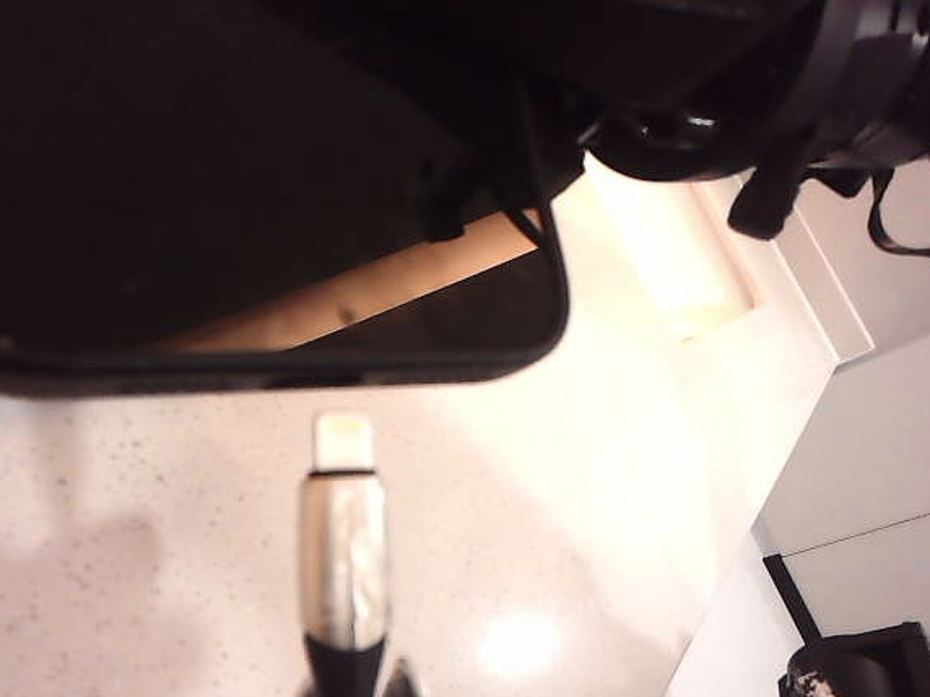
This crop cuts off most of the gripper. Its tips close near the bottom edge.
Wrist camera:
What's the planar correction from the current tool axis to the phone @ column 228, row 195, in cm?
left: 1.4, up: 5.8
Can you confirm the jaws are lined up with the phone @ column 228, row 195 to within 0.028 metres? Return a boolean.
False
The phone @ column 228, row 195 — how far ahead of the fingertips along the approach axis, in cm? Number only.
1.7
